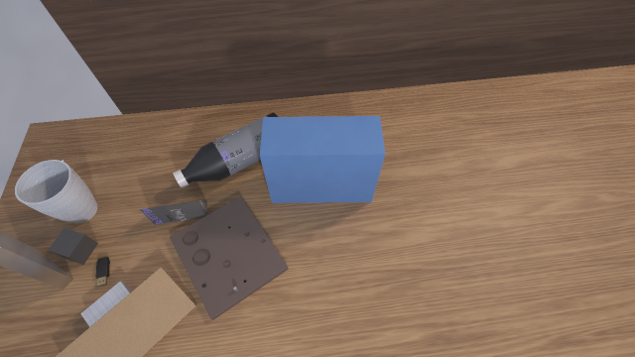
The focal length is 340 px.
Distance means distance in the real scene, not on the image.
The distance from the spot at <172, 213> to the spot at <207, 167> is 9.3cm.
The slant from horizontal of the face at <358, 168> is 90°.
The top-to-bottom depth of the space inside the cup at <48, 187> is 9.2cm.
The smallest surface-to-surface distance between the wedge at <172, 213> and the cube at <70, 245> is 9.0cm.
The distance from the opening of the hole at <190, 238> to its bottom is 0.6cm.
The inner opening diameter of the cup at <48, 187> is 7.1cm.
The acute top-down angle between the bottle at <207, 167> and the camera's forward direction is 57°.
